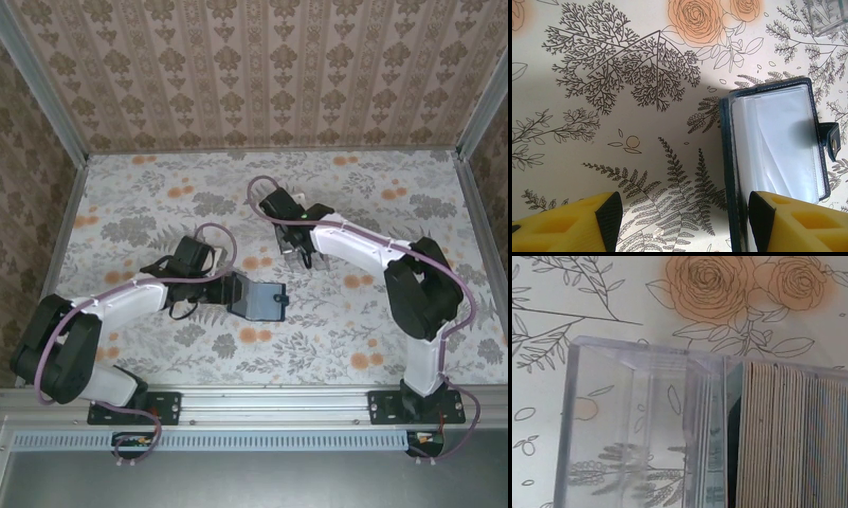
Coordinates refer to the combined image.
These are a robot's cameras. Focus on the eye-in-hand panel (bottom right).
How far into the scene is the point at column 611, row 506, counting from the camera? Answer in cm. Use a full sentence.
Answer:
In camera coordinates, the point at column 611, row 506 has a depth of 17.5 cm.
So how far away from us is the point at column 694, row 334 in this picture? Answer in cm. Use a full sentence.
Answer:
Relative to the camera, the point at column 694, row 334 sits at a depth of 18.3 cm.
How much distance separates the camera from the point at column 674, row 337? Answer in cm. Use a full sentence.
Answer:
The point at column 674, row 337 lies at roughly 18.2 cm from the camera.
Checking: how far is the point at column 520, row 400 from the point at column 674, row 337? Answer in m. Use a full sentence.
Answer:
The straight-line distance between the point at column 520, row 400 and the point at column 674, row 337 is 0.068 m.
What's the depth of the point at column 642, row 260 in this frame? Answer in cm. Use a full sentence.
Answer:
Seen from the camera, the point at column 642, row 260 lies at a depth of 18.5 cm.
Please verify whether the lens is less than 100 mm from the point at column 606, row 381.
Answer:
No
